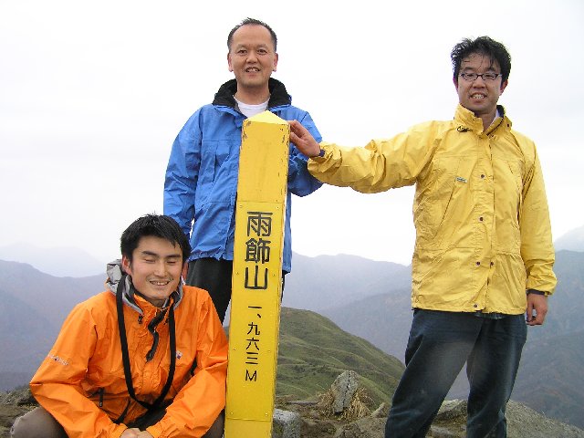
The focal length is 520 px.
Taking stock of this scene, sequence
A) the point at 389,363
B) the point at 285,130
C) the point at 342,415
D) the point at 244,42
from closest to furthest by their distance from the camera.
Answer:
the point at 285,130
the point at 244,42
the point at 342,415
the point at 389,363

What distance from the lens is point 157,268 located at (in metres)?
3.93

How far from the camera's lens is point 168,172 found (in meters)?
4.61

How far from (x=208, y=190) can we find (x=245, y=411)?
1795mm

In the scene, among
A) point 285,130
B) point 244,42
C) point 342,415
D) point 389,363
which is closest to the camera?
point 285,130

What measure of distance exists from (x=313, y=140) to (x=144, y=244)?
59.7 inches

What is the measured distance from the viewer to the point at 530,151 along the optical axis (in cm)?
447

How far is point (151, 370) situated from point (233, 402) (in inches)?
26.6

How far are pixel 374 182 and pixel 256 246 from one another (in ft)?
3.52

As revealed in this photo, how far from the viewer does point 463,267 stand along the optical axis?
159 inches

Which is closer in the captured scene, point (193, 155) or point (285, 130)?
point (285, 130)

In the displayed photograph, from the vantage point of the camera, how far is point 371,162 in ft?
13.2

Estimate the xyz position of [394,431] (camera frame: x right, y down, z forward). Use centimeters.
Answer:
(81, 167, 411)

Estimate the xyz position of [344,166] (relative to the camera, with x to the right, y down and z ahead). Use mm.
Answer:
(395, -395, 3922)

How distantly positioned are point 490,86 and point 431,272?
159cm

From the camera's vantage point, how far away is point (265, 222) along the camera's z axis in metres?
3.68

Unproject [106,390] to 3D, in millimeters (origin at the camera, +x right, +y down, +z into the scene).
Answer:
(-1390, 1281, 3902)

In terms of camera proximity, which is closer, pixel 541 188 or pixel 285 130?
pixel 285 130

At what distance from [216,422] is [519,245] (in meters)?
2.78

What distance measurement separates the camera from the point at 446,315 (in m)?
4.03

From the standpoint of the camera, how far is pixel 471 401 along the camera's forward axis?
4.41 m

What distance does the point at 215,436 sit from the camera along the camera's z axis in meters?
3.86

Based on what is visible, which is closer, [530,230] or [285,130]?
[285,130]
